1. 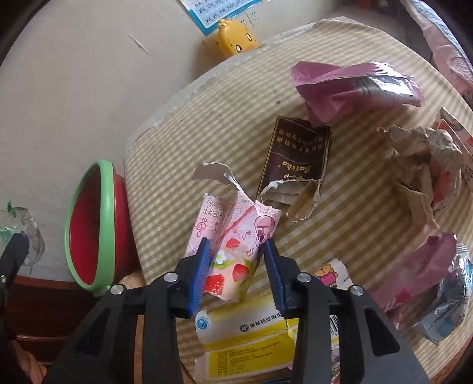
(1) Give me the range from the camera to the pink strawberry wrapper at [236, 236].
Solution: About 0.112 meters.
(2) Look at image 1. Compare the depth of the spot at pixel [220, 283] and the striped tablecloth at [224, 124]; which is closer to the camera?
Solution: The spot at pixel [220, 283].
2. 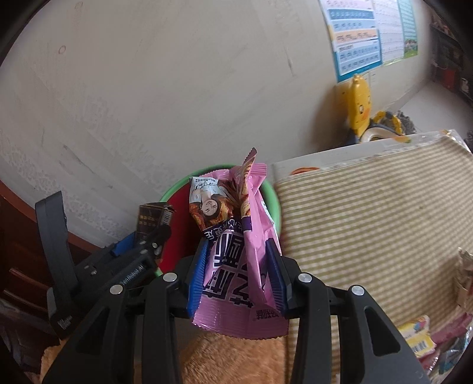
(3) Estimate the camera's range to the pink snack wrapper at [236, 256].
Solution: About 0.103 meters.
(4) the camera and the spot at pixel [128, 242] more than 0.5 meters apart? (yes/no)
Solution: No.
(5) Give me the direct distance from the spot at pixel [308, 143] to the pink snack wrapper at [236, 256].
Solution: About 0.630 meters.
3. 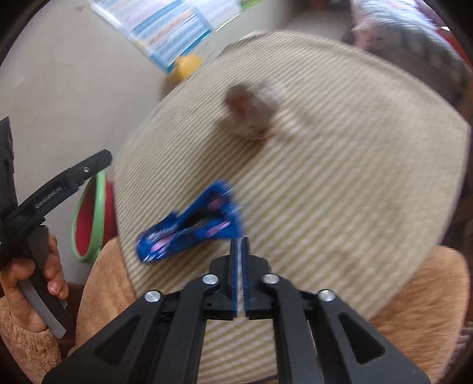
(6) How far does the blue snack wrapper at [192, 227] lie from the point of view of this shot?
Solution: About 0.183 meters.
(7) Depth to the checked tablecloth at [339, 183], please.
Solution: About 0.157 meters.
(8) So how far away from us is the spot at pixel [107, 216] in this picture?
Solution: About 0.318 meters.
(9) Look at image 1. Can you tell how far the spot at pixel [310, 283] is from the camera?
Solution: About 0.071 meters.
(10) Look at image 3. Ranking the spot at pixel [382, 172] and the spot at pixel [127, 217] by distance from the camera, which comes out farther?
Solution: The spot at pixel [127, 217].
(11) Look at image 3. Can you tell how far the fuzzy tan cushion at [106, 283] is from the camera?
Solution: About 0.218 meters.
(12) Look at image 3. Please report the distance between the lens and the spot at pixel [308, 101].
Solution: About 0.200 meters.
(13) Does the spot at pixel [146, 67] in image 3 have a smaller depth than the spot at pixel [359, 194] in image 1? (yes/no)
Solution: No.
